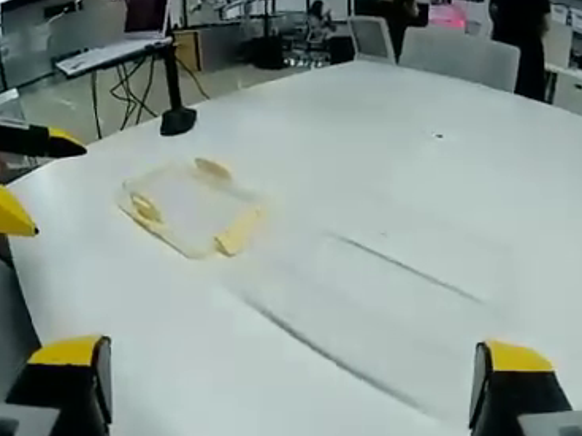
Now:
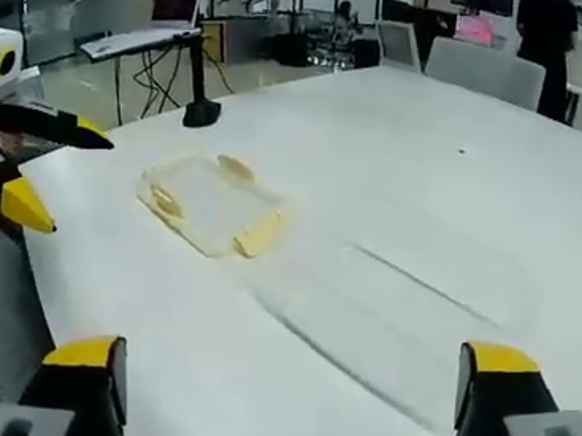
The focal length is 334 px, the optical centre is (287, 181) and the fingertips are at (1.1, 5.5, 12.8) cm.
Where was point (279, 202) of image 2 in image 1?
[256, 199]
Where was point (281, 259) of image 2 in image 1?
[262, 255]
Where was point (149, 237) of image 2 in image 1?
[130, 242]
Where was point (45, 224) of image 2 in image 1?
[26, 226]
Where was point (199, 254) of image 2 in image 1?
[180, 256]
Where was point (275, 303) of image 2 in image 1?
[258, 298]
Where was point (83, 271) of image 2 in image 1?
[67, 277]
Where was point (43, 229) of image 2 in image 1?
[26, 232]
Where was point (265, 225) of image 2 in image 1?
[244, 223]
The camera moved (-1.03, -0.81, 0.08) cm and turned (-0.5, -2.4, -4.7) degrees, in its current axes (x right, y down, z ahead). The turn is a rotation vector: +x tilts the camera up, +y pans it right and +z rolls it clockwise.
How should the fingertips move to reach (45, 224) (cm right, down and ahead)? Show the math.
In image 1: (26, 226)
Lens distortion: too large to triangulate
Depth: about 19.3 cm
Right of the camera: about -17.5 cm
Down from the camera: about 3.1 cm
Offset = (right, down, depth) - fingertips = (-17.5, 3.1, 19.3) - (1.1, 5.5, 12.8) = (-18.6, -2.4, 6.5) cm
Between the fingers? no
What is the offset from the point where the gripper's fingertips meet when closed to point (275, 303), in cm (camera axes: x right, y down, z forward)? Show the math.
In image 1: (258, 298)
Lens distortion: too large to triangulate
Depth: about 24.9 cm
Right of the camera: about -1.0 cm
Down from the camera: about 9.6 cm
Offset = (right, down, depth) - fingertips = (-1.0, 9.6, 24.9) - (1.1, 5.5, 12.8) = (-2.1, 4.1, 12.1) cm
Between the fingers? no
